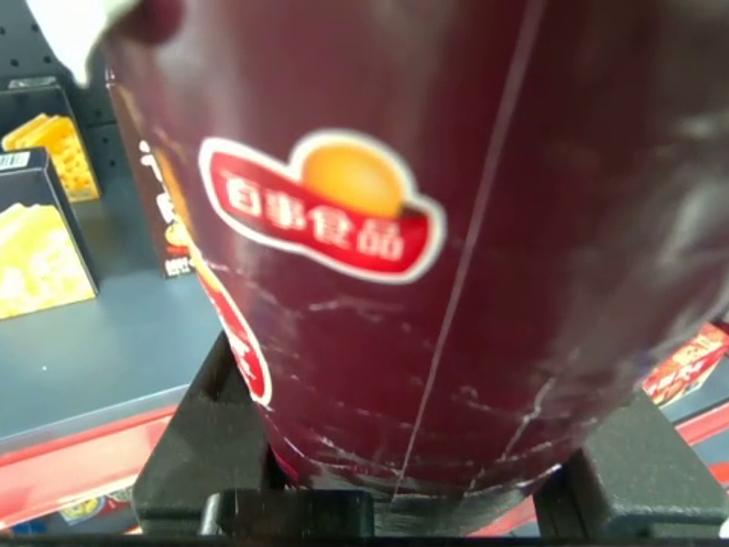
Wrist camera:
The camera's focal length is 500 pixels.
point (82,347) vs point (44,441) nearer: point (44,441)
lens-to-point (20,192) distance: 286 millimeters
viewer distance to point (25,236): 302 millimeters
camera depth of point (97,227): 416 millimeters
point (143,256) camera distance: 391 millimeters
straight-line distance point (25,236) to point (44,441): 125 millimeters
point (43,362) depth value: 308 millimeters
